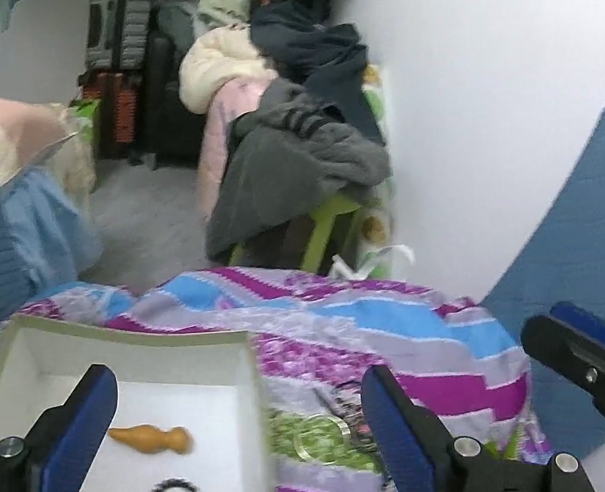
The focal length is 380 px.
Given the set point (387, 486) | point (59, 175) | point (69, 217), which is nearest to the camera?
point (387, 486)

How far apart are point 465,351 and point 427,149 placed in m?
0.573

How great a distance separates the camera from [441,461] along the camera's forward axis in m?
0.073

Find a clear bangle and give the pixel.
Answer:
(321, 435)

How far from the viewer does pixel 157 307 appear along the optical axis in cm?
47.2

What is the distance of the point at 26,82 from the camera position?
1.664 m

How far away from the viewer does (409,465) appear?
0.080m

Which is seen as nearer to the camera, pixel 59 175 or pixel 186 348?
pixel 186 348

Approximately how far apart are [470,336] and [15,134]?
0.749 m

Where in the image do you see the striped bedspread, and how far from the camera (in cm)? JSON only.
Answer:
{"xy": [401, 345], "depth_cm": 54.3}

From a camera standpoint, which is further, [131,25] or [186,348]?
[131,25]

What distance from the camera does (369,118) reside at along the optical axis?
1072mm

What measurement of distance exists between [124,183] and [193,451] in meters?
1.399

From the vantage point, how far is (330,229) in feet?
2.981

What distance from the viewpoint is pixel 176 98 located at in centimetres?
140.3

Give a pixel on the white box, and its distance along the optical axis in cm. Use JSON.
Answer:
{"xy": [23, 383], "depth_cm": 29.9}

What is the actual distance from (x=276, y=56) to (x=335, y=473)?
110.7 centimetres

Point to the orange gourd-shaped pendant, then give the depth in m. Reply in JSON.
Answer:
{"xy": [152, 438], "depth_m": 0.330}

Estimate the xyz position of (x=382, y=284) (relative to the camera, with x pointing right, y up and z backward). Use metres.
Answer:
(0.163, -0.075, -0.758)

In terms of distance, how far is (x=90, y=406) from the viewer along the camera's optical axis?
84 millimetres

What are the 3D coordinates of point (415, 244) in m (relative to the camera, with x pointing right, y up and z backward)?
(0.299, 0.007, -0.984)
